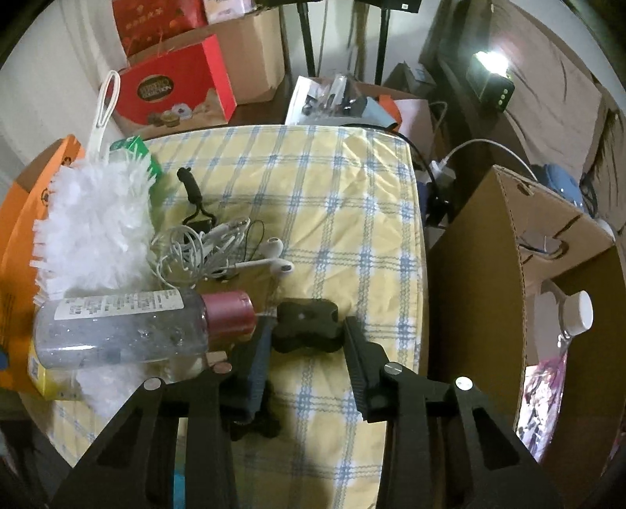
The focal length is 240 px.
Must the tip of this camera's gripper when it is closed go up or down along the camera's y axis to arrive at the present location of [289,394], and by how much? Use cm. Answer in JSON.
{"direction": "down", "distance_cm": 4.3}

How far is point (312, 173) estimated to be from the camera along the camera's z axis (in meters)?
0.192

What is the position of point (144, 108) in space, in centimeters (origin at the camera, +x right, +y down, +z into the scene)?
(-42.2, -39.3, 42.5)

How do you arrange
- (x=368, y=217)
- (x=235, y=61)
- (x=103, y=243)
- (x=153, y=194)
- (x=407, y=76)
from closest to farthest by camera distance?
(x=103, y=243), (x=368, y=217), (x=153, y=194), (x=235, y=61), (x=407, y=76)

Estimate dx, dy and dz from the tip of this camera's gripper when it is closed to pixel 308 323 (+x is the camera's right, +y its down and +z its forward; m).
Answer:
(0.000, -0.003, -0.005)

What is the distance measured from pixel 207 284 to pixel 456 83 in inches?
24.08

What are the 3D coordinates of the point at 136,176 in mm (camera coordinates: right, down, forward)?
(-108, -53, 118)

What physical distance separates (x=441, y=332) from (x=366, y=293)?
7.9 cm

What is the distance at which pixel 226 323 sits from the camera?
0.393ft

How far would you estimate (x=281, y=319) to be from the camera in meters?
0.130

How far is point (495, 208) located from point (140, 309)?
0.210 meters

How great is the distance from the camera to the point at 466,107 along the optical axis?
0.310 metres

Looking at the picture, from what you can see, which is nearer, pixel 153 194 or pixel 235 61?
pixel 153 194

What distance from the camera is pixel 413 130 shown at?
1.586 ft

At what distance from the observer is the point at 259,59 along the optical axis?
1.390 ft

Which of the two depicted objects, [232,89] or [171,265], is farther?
[232,89]

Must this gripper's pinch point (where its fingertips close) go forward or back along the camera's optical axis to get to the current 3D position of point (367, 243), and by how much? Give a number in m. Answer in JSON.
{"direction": "forward", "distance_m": 0.034}

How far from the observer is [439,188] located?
0.362 meters

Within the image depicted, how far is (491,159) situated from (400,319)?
0.963 feet

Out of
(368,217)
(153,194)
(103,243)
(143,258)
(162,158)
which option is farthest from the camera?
(162,158)

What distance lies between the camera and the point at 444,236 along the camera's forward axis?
199 mm

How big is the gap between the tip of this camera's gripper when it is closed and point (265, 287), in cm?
4.2

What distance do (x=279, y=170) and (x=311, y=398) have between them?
17.4 cm

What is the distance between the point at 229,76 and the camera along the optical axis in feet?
1.490

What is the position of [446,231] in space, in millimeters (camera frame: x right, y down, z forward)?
(129, -26, 195)

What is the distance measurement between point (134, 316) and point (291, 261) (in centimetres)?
10.4

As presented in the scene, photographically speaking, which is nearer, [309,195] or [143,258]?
[143,258]
